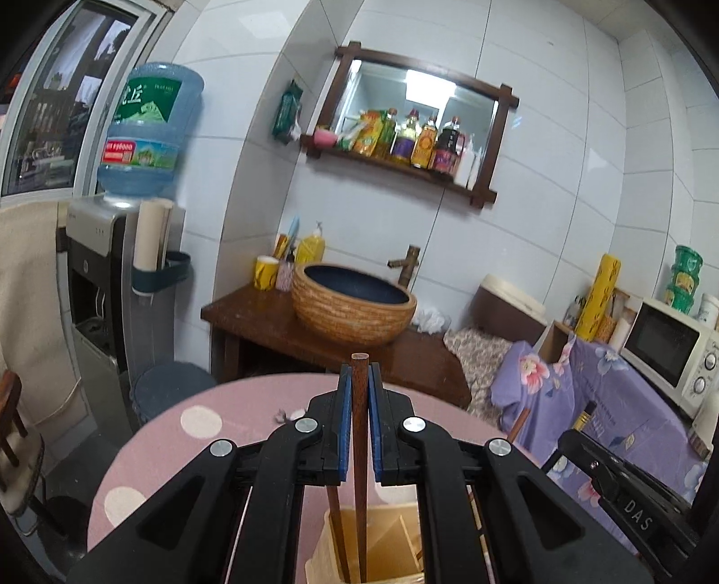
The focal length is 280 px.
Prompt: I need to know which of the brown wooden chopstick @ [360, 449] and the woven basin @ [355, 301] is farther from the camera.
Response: The woven basin.

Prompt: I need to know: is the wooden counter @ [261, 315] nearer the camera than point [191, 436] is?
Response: No.

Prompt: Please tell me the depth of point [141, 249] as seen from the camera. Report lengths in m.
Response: 0.49 m.

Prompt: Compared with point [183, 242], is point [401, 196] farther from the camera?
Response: Yes.

